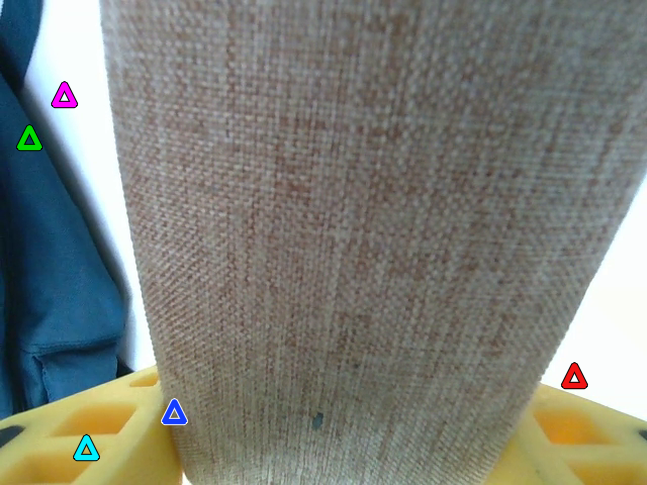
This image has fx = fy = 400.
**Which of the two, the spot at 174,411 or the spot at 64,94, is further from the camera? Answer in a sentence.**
For the spot at 174,411 versus the spot at 64,94, the deeper object is the spot at 64,94.

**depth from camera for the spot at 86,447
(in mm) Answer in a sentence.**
Seen from the camera, the spot at 86,447 lies at a depth of 59 mm.

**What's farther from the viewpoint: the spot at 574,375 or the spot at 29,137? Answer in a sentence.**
Comparing the spot at 29,137 and the spot at 574,375, the more distant object is the spot at 29,137.

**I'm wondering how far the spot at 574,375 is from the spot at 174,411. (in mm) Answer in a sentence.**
The real-world distance between the spot at 174,411 and the spot at 574,375 is approximately 141 mm.

